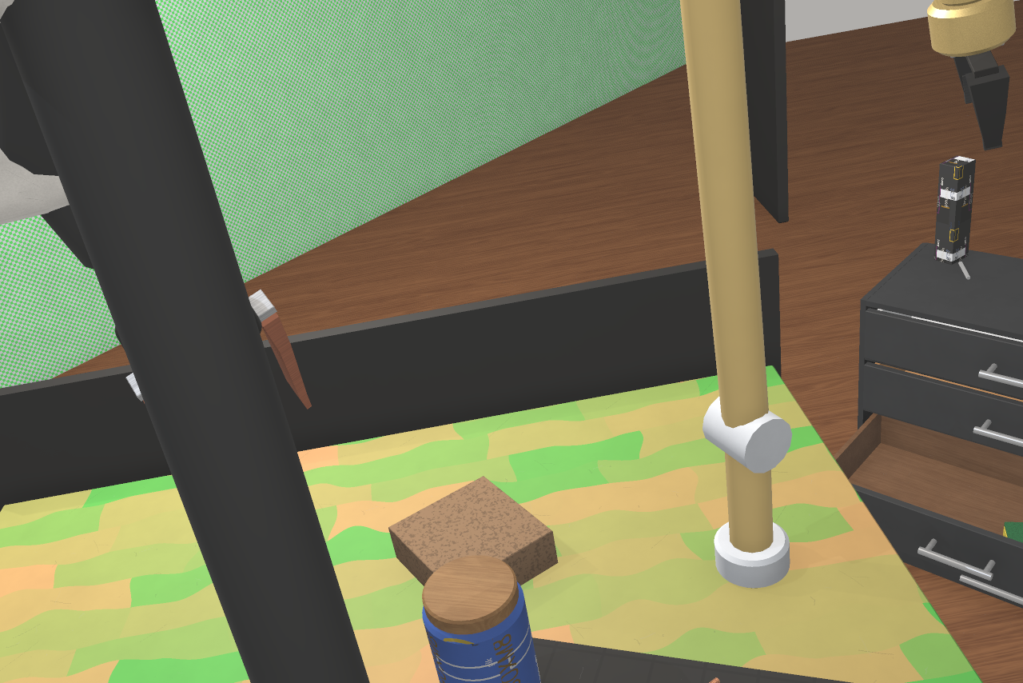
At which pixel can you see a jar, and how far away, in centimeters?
(479, 623), 76.4 centimeters

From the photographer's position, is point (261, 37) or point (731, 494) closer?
point (731, 494)

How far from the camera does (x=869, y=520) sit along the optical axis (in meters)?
1.00

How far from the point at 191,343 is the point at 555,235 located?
3.01m

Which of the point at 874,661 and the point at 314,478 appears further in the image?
the point at 314,478

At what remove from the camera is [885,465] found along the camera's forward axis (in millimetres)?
1698

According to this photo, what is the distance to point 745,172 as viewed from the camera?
2.461ft

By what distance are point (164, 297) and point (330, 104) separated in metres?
3.27

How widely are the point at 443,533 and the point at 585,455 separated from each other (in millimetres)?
231

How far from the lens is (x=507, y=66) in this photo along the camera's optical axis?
13.314ft

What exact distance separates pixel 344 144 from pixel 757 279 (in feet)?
9.65

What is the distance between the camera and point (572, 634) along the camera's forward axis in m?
0.93

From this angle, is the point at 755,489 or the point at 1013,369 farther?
the point at 1013,369

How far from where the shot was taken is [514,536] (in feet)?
3.27

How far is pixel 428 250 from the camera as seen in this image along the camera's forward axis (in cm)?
338.2

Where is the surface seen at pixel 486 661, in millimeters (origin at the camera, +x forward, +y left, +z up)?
(779, 20, -254)

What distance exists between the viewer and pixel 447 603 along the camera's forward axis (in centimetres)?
78.3

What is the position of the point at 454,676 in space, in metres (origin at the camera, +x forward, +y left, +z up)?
(0.794, 0.046, -0.271)
